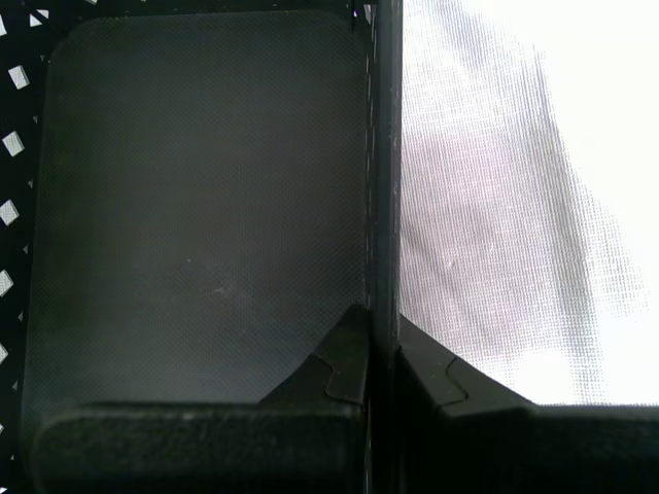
<question>Along the viewing direction, how far away is the surface at (231, 77) in cm? Format: JSON</question>
<answer>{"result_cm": 15}</answer>
<question>the depth at the surface at (24, 222) in cm? Format: JSON</question>
<answer>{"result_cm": 15}</answer>
<question>Distance of the surface at (593, 31) relative to the surface at (101, 242) in cm? Format: JSON</question>
<answer>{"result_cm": 19}</answer>
